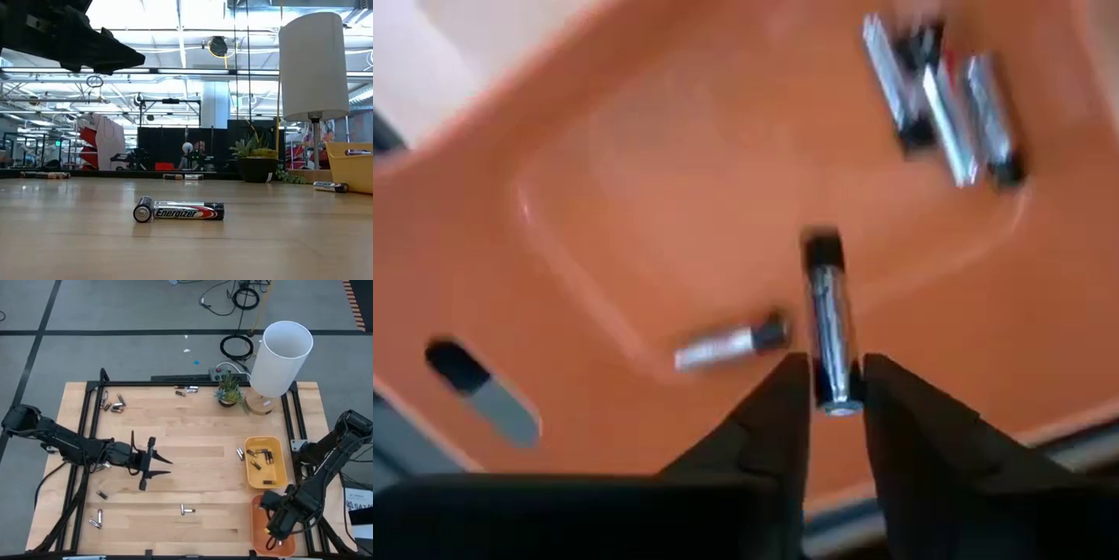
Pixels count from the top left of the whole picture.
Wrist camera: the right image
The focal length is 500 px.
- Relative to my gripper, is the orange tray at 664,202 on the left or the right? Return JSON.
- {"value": "left"}
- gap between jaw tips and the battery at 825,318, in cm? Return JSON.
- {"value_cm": 1}
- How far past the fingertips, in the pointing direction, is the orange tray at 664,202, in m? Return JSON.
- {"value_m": 0.09}
